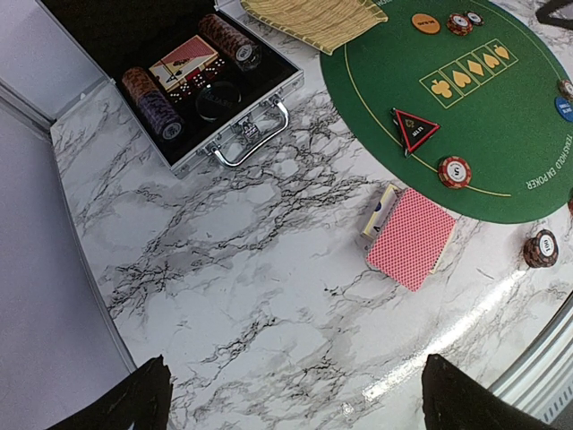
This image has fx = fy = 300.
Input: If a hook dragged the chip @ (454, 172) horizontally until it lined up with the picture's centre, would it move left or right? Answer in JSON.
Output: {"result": "left"}
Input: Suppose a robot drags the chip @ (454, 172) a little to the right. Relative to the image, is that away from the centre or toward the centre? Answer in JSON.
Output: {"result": "away from the centre"}
